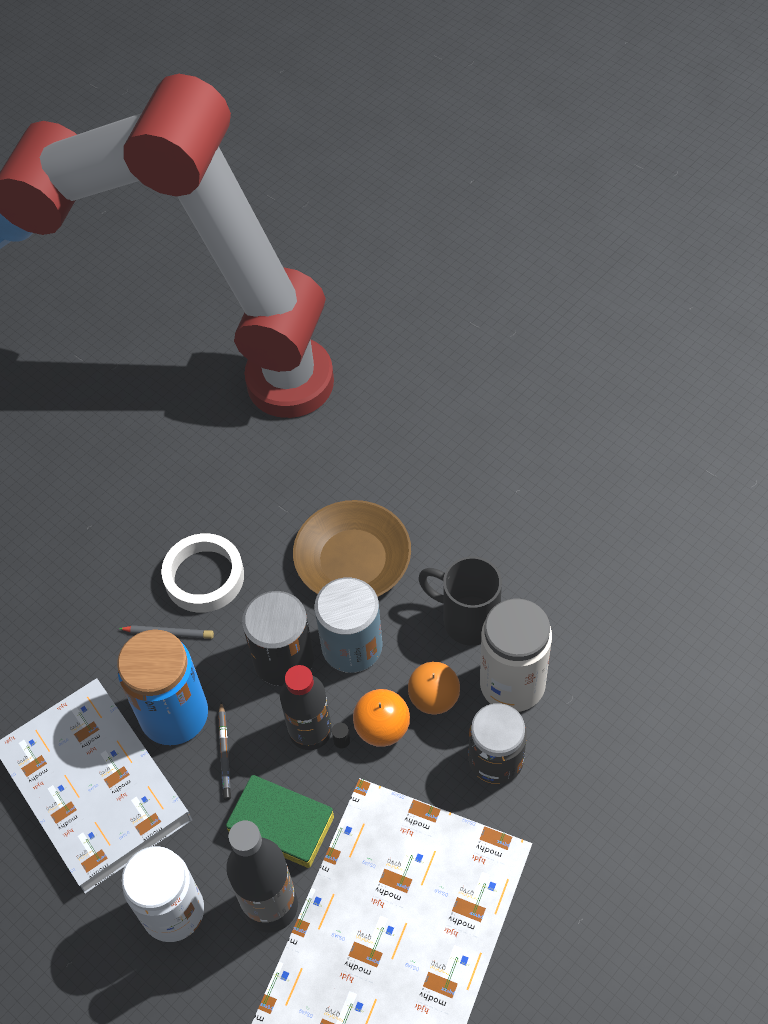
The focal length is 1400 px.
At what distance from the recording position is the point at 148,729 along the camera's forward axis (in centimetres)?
161.3

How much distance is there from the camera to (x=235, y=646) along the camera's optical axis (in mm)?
1711

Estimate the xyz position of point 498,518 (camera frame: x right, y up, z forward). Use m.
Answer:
(0.146, -0.008, 1.791)

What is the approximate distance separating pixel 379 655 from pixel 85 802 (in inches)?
15.02

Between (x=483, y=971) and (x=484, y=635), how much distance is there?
35.8 cm

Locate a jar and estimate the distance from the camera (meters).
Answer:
(497,743), 1.528 meters

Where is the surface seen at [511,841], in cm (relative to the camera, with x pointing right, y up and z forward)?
(14.3, -36.9, 156.7)

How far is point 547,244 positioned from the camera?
6.670 ft

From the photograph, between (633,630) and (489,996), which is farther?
(633,630)

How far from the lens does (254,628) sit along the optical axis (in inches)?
62.94

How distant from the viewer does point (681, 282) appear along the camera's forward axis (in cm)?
198.5

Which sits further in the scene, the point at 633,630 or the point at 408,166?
the point at 408,166

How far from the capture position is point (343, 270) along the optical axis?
202.3 centimetres

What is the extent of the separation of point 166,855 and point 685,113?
4.558ft

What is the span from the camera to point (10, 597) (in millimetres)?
1760

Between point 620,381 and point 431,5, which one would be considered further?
point 431,5

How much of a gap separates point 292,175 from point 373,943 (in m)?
1.16

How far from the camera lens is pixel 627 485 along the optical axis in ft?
5.94
